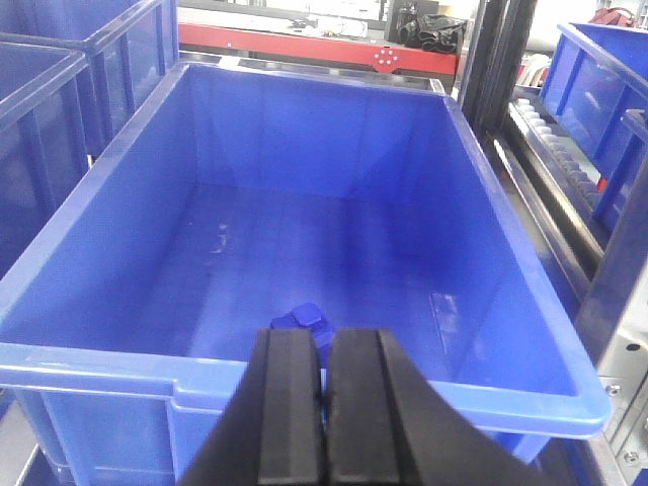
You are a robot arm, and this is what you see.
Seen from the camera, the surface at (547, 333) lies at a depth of 0.323 m.
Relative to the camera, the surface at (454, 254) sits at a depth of 0.521 m.
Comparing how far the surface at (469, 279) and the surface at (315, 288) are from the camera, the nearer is the surface at (469, 279).
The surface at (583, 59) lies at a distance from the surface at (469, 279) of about 0.691 m.
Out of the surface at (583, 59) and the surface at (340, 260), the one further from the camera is the surface at (583, 59).
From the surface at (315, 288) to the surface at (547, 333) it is 0.288 m.
